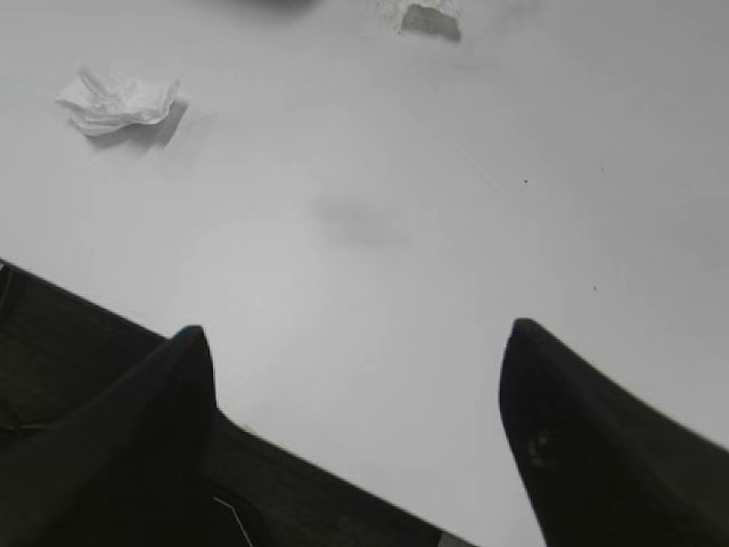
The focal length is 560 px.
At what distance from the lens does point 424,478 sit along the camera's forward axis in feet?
0.93

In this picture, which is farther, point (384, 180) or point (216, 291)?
point (384, 180)

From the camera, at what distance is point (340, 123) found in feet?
1.22

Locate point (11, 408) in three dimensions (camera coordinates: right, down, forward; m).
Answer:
(-0.581, 0.256, 0.922)

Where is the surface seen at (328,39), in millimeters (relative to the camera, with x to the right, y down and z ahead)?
(-27, -152, 401)

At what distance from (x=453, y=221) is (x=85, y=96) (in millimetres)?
240

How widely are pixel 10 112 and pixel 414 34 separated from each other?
0.28m

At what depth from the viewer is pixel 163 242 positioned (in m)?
0.33

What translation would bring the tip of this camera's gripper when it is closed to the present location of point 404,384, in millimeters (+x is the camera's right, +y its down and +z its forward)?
(22, 46, 183)

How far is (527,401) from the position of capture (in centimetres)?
10.7

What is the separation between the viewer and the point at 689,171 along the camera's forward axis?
0.37 meters

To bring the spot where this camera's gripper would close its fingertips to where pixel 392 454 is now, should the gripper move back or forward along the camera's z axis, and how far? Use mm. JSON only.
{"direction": "forward", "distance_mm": 168}

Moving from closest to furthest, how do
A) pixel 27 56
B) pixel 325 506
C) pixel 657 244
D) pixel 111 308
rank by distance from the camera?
pixel 111 308 → pixel 657 244 → pixel 27 56 → pixel 325 506

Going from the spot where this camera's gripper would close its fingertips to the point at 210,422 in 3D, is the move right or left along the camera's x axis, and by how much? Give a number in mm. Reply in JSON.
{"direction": "left", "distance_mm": 31}

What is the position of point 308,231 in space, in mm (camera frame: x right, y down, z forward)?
(-36, -12, 338)

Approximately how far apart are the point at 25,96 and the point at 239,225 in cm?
17.3

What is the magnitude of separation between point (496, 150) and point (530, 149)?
23 millimetres

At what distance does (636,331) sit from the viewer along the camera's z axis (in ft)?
1.06

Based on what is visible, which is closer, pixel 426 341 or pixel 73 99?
pixel 426 341

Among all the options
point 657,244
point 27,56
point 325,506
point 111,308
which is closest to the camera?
point 111,308

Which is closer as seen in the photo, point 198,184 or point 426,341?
point 426,341

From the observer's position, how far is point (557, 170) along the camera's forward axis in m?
0.36

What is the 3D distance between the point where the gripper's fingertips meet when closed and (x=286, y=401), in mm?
189

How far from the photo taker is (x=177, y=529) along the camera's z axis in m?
0.10

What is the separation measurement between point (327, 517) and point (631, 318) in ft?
2.36

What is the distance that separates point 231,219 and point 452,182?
0.460 feet

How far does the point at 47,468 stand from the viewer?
70 millimetres
